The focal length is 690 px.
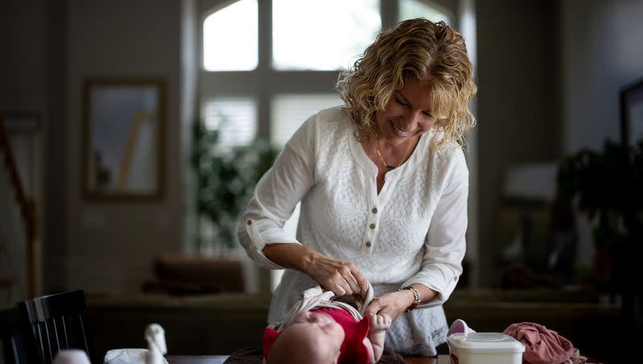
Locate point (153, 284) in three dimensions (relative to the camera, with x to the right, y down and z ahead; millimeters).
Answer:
(-731, 447, 2996)

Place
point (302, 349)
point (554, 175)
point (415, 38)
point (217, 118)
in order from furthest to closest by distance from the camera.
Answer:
point (217, 118) → point (554, 175) → point (415, 38) → point (302, 349)

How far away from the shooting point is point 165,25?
273 inches

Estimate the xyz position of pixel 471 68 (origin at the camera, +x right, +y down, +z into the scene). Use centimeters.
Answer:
(36, -27, 164)

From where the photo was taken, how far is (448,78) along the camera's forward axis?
1.57 m

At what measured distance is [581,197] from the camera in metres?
3.97

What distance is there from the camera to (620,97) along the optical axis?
498 cm

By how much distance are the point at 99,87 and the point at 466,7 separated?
391cm

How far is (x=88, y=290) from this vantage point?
6.92m

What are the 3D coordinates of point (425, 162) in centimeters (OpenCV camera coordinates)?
(26, -5, 174)

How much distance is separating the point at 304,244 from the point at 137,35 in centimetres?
573

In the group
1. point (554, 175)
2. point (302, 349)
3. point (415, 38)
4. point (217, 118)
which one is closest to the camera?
point (302, 349)

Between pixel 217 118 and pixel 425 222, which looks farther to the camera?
pixel 217 118

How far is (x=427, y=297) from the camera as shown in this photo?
5.30 feet

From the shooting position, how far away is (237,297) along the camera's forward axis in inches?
101

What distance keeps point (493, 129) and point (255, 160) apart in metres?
2.51

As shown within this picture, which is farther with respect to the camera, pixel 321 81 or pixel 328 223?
pixel 321 81

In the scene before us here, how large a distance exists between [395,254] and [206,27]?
636cm

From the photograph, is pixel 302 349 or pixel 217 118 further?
pixel 217 118

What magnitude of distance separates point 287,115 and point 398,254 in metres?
5.97

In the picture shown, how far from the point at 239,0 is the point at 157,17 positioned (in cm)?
108

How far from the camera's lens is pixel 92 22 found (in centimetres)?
696

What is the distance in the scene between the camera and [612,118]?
17.1ft
